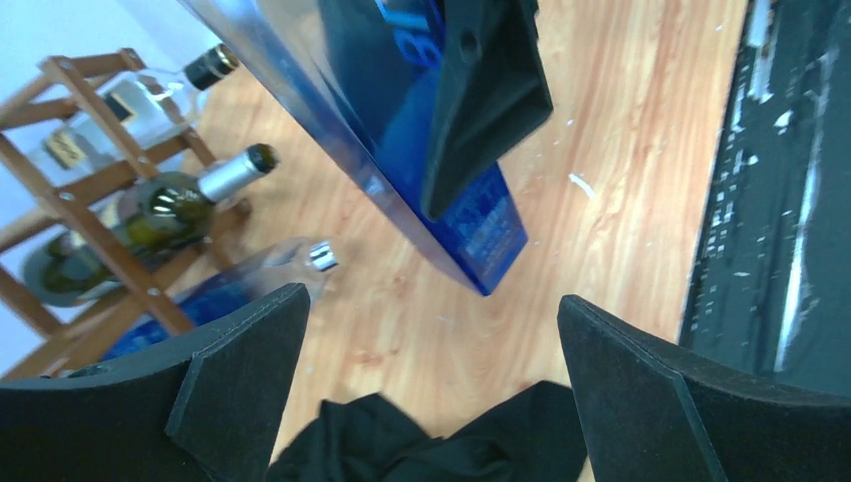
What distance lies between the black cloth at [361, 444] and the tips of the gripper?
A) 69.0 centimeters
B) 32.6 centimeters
B
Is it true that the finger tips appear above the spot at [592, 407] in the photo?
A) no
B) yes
B
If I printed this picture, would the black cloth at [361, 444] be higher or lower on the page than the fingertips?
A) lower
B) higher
A
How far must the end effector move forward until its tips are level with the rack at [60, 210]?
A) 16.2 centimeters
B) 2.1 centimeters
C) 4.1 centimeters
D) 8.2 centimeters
A
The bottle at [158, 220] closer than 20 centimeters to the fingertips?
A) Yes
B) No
B
